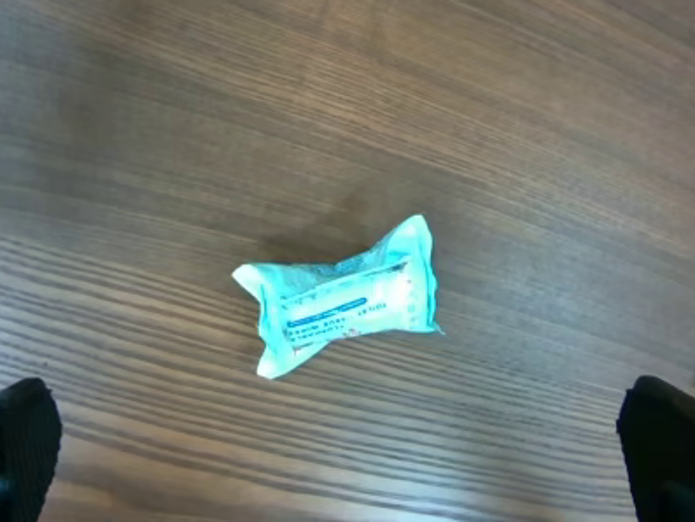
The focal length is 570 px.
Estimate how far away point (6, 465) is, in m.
0.08
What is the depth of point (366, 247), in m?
0.38
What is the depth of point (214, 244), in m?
0.35
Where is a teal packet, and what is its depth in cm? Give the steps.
Pixel: (366, 295)
Edge pixels: (259, 321), (431, 271)
Apparent span = √((431 - 259)² + (321 - 271)²) = 179 px
Real span ≈ 10.8 cm
Distance from the camera = focal length × real span / apparent span = 570 × 10.8 / 179 = 34.4 cm
